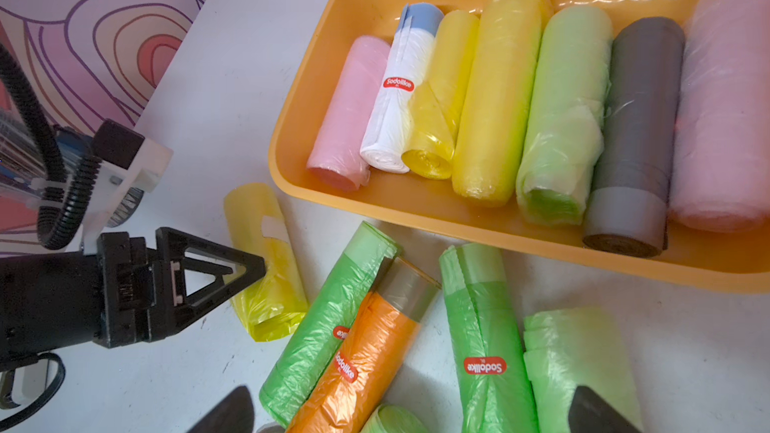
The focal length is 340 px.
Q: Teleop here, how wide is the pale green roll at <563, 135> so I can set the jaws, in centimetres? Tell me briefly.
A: It measures about 4.6 centimeters.
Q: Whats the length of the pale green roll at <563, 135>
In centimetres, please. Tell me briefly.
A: About 15.2 centimeters, I think.
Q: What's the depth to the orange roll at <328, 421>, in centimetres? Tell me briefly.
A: Maybe 22.7 centimeters.
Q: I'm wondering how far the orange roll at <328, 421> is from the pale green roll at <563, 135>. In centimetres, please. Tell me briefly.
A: Looks like 23.5 centimeters.
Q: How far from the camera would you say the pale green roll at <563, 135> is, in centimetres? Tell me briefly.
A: Maybe 21.1 centimeters.
